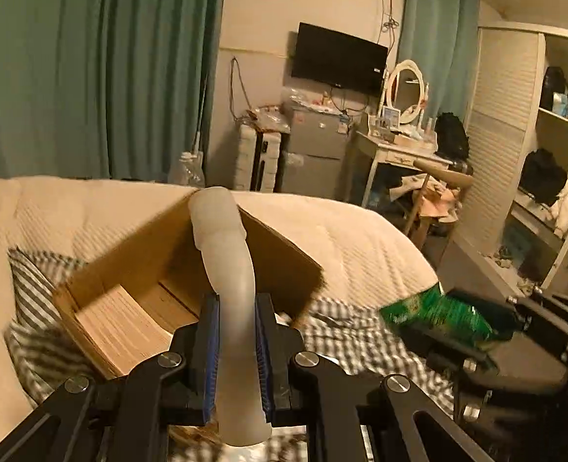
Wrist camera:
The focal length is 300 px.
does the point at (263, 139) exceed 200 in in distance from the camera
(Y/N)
N
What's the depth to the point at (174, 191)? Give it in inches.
27.5 in
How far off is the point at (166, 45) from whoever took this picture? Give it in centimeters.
177.0 cm
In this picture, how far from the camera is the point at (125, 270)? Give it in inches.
14.1 in
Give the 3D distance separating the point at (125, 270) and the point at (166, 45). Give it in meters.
2.079 m
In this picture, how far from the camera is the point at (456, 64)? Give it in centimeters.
201.0 cm
